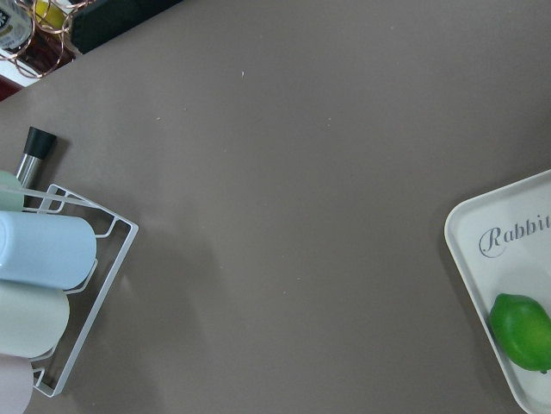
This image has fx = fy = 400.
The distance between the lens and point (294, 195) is 453 mm.
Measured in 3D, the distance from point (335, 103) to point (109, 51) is 309 mm.
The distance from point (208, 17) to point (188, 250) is 292 mm.
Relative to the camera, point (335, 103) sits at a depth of 457 mm.
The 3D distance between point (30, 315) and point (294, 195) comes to 284 mm.
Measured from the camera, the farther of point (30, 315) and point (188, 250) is point (188, 250).
